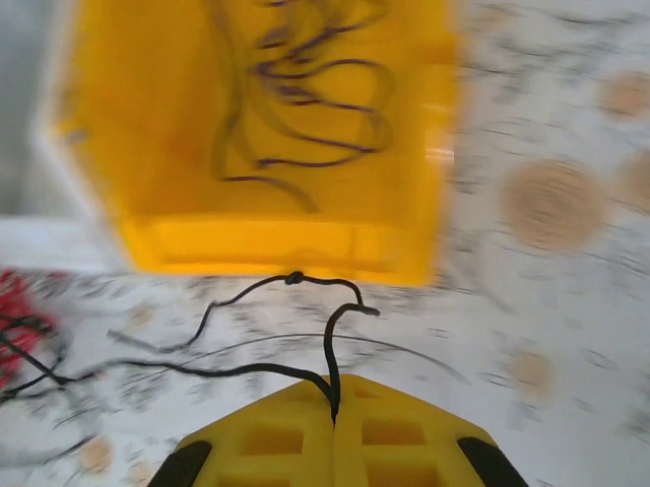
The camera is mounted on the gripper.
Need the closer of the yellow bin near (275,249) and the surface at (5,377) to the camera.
The yellow bin near (275,249).
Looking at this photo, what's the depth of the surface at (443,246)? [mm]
168 millimeters.
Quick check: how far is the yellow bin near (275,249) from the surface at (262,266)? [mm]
10 millimeters.
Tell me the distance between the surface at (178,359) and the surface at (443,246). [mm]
133 millimeters.
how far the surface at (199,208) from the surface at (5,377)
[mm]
144 millimeters.
